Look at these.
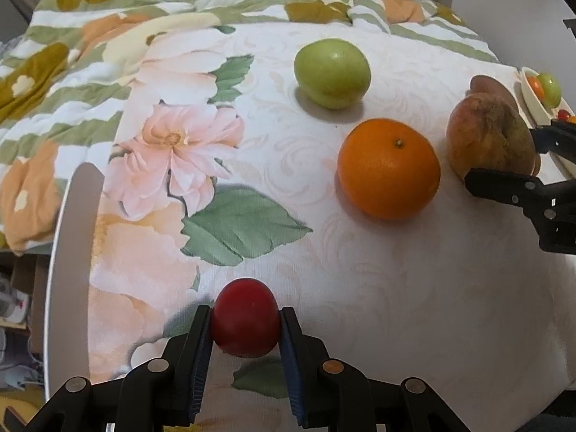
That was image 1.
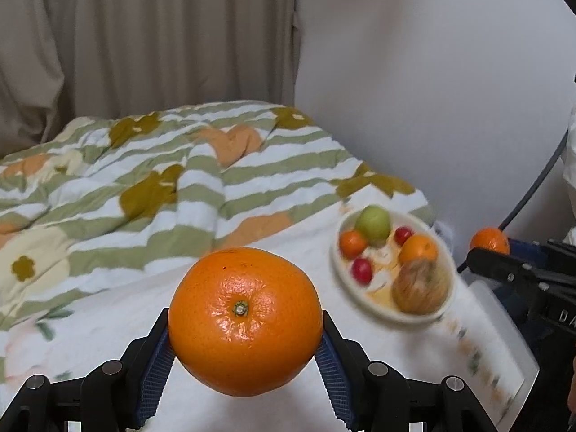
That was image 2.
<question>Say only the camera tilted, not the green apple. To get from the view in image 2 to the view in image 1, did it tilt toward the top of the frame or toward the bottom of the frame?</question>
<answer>Toward the bottom of the frame</answer>
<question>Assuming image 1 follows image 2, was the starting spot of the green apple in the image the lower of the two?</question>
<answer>Yes</answer>
